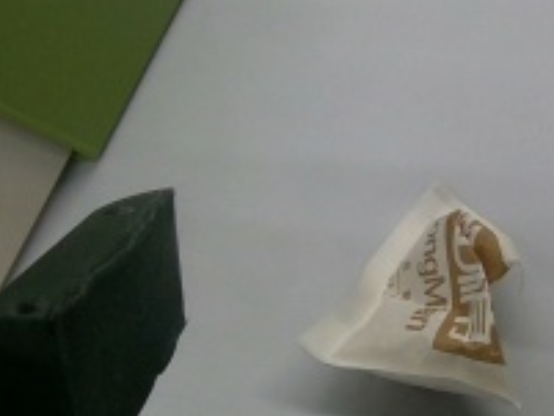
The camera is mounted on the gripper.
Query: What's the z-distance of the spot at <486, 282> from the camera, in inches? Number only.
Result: 5.1
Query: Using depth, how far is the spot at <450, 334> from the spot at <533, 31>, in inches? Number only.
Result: 5.1
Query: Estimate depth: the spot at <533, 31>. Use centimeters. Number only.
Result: 20.1
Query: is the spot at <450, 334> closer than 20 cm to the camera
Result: Yes
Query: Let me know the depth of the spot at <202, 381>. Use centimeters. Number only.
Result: 15.2
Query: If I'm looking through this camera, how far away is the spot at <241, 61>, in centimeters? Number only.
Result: 22.2
